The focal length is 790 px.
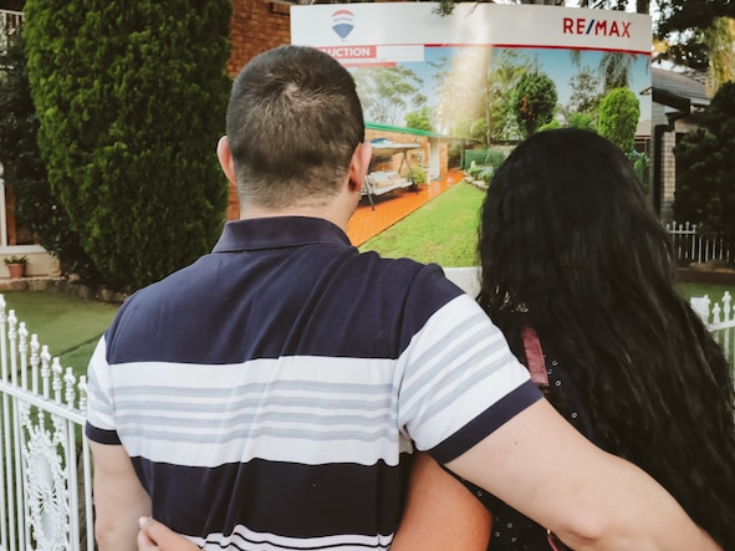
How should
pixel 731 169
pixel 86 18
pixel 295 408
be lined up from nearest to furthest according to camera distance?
pixel 295 408, pixel 86 18, pixel 731 169

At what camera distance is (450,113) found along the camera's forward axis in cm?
400

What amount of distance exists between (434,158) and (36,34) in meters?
7.96

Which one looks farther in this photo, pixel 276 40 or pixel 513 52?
pixel 276 40

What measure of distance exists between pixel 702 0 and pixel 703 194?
7.83 metres

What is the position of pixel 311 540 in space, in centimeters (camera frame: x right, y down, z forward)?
(-9, 41, 124)

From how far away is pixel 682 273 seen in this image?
13762 millimetres

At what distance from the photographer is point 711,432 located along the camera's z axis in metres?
1.45

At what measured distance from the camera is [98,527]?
1.48 m

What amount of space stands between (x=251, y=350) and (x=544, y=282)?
1.83 feet

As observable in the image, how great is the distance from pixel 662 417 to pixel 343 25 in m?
3.10

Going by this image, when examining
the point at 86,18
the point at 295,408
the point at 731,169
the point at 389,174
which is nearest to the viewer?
the point at 295,408

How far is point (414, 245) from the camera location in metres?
4.07

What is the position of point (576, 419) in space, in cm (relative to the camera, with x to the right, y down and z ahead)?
(36, 25, 135)

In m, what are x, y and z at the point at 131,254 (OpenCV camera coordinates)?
(-2.95, -0.27, 10.00)

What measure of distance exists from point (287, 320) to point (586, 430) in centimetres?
56

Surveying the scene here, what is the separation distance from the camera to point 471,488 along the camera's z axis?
1219 mm

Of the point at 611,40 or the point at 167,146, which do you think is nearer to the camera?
the point at 611,40

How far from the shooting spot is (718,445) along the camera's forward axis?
4.78ft

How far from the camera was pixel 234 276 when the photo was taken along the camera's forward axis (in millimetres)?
1257

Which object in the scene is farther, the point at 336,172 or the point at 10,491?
the point at 10,491

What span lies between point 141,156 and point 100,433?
8.69 m

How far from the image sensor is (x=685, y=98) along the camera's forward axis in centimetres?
1636
